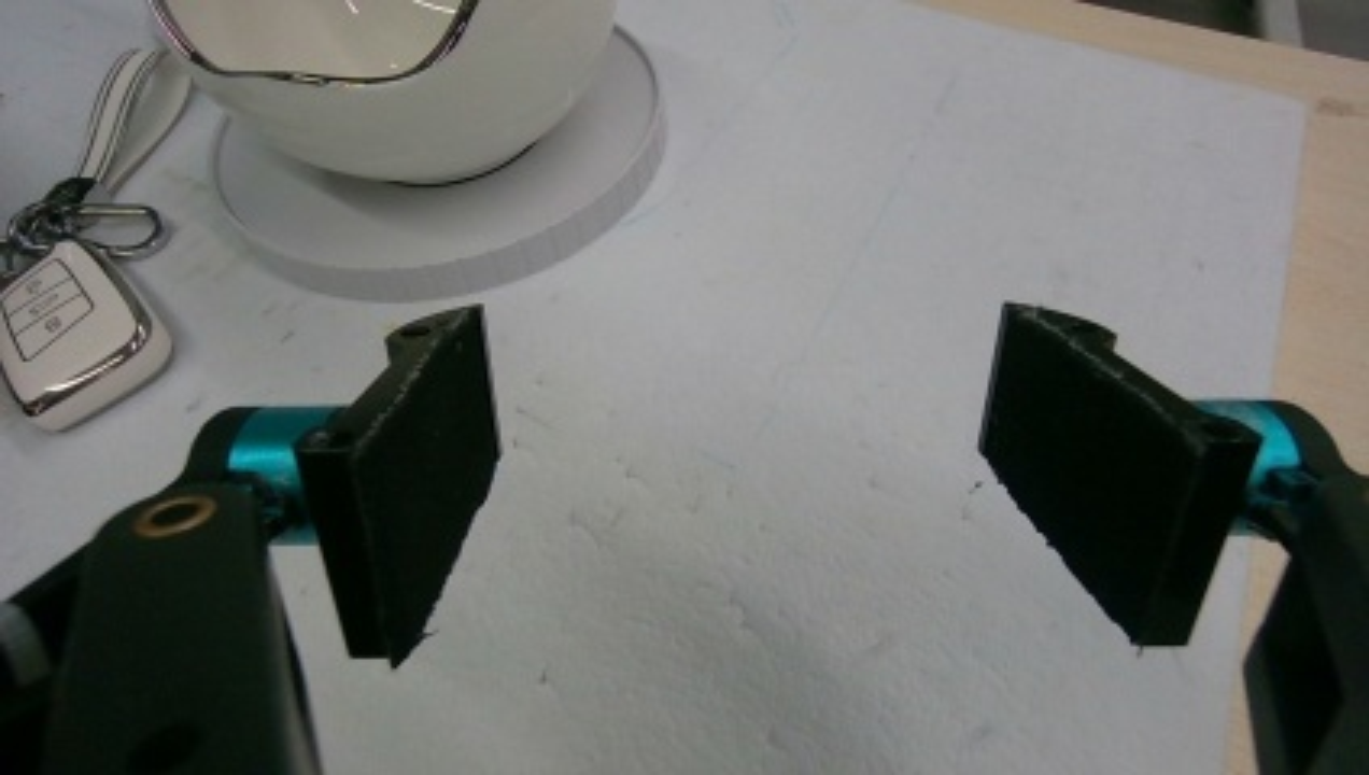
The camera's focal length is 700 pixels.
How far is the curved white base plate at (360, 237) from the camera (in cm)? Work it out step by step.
Physical size ≈ 14.9 cm
Edge pixels: (243, 231), (664, 133)
Size in the image = √((664 - 243)² + (231 - 133)²) = 432 px
Distance = focal length × physical size / size in the image = 700 × 14.9 / 432 = 24.1 cm
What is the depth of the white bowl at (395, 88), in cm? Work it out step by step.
Physical size ≈ 10.4 cm
Edge pixels: (208, 92), (582, 92)
Size in the image = 582 - 208 = 374 px
Distance = focal length × physical size / size in the image = 700 × 10.4 / 374 = 19.5 cm
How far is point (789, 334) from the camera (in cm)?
21.5
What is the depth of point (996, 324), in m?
0.21
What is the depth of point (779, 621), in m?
0.17
